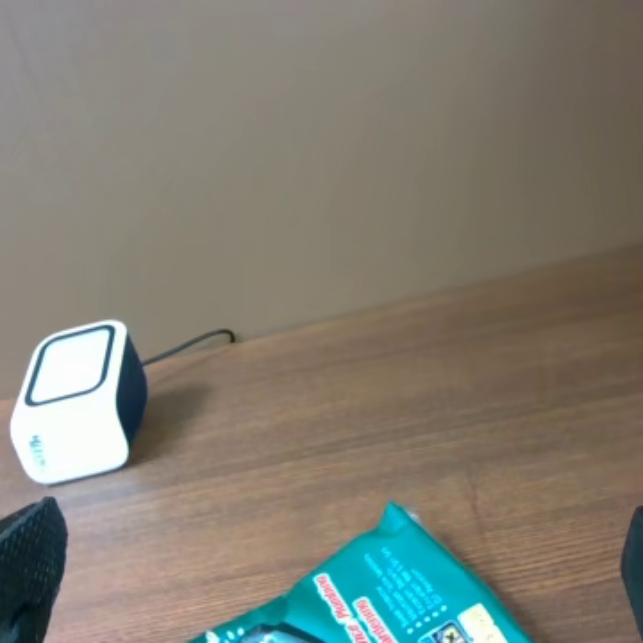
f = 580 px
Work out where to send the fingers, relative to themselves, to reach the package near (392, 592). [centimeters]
2.1 centimeters right / 15.5 centimeters down / 12.0 centimeters forward
